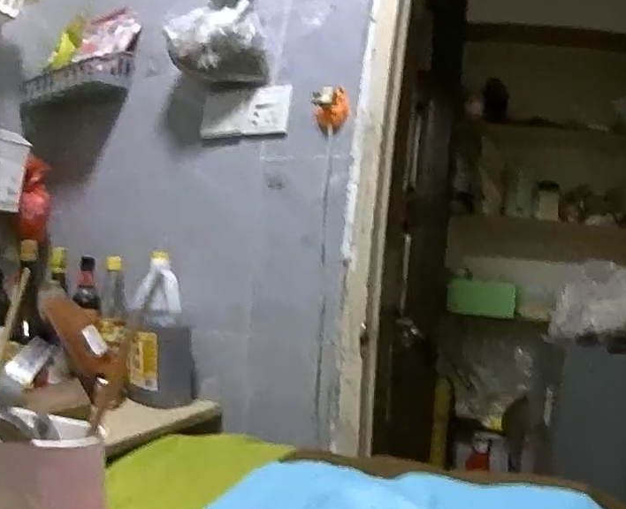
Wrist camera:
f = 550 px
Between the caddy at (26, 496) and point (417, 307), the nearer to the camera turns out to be the caddy at (26, 496).
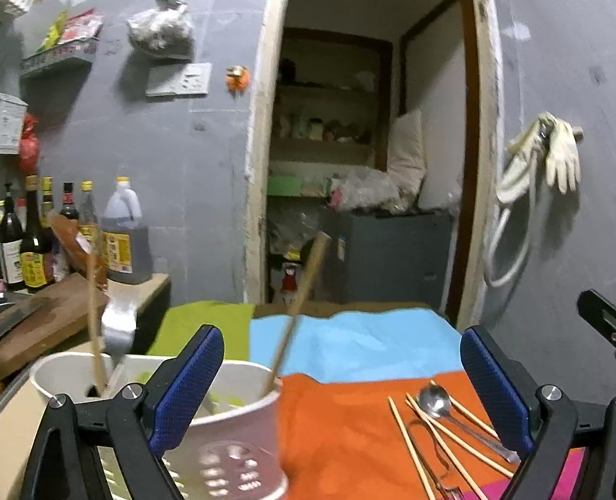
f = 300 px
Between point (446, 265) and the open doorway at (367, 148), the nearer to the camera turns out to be point (446, 265).
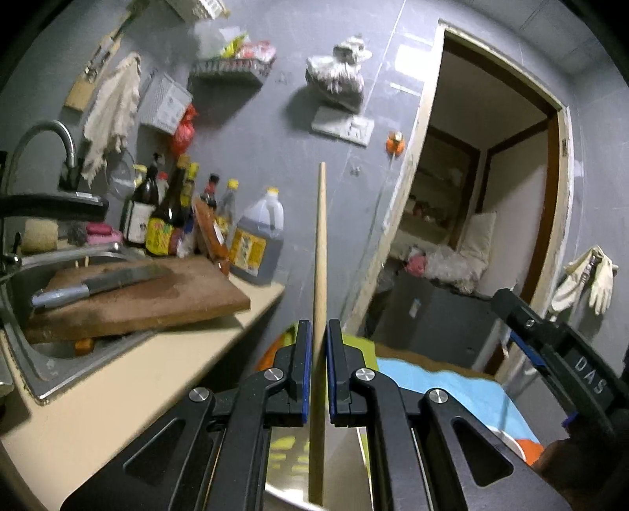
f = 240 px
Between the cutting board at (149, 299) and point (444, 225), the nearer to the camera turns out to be the cutting board at (149, 299).
